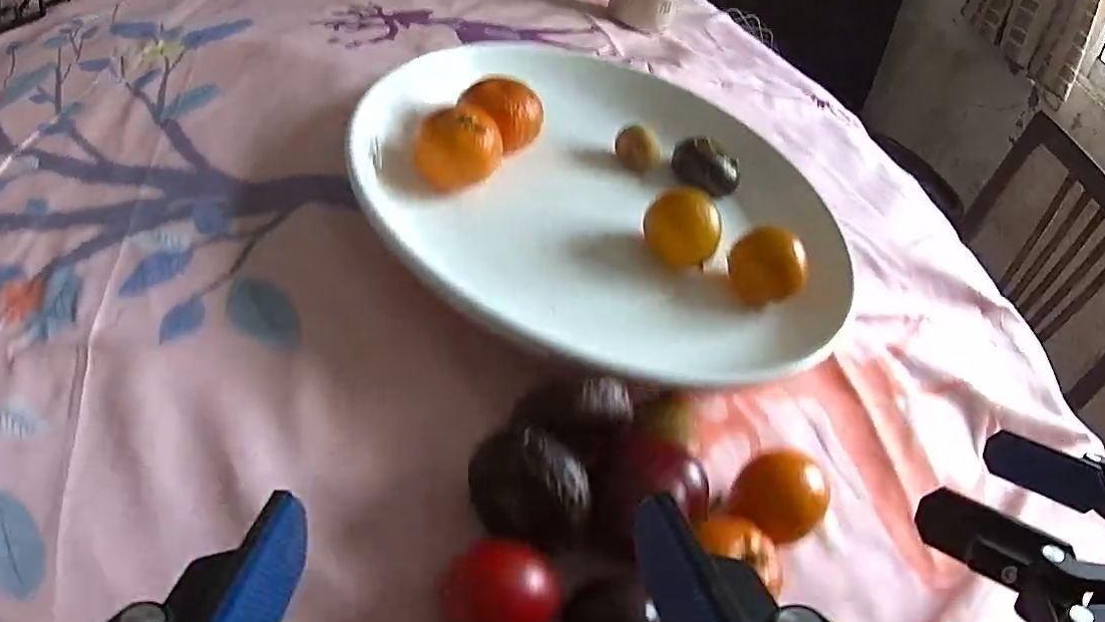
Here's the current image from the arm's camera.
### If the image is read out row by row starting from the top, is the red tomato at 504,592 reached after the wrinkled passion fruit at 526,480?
yes

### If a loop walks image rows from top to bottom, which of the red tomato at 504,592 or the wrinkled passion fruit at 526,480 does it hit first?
the wrinkled passion fruit

